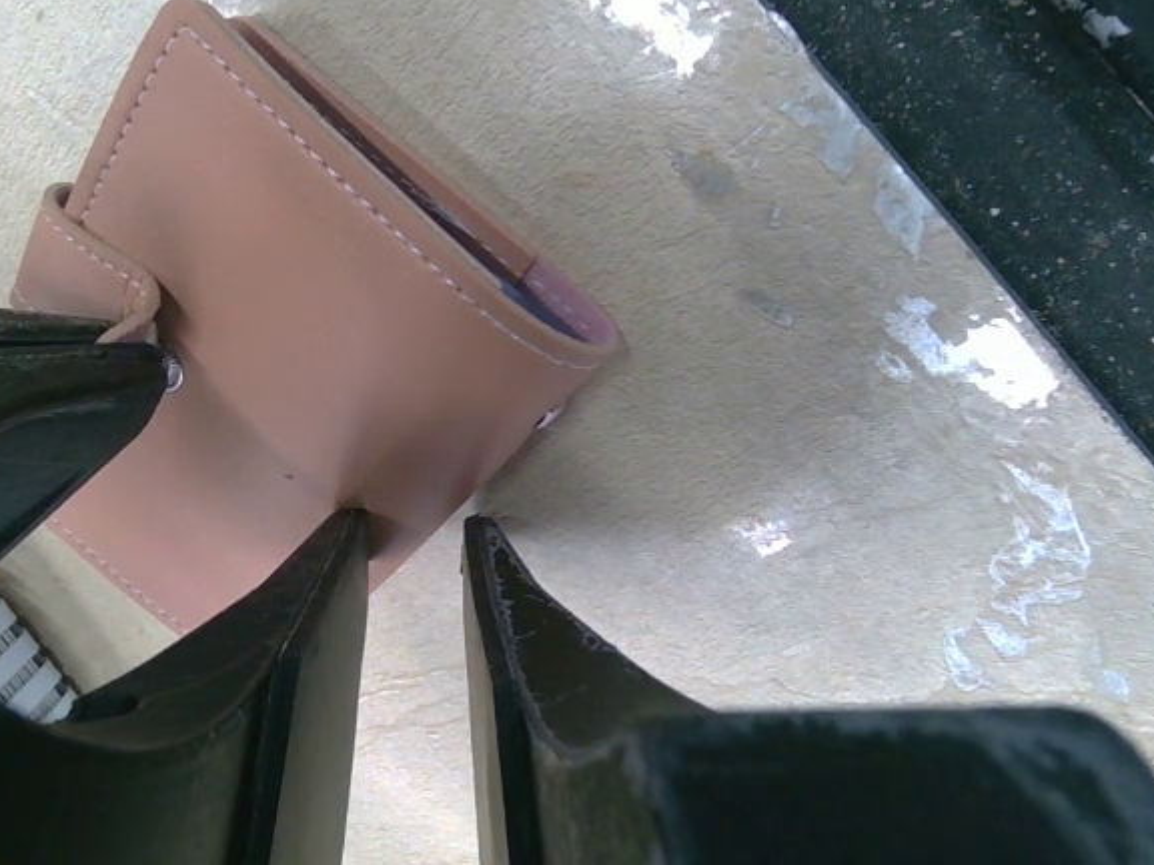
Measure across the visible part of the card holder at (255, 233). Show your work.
Actual span ≈ 8.1 cm
Edges: (53, 188), (446, 518)
Apparent span = sqrt((446 - 53)^2 + (518 - 188)^2) = 513 px
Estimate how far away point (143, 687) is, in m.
0.076
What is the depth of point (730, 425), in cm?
13.0
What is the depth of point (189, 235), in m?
0.127
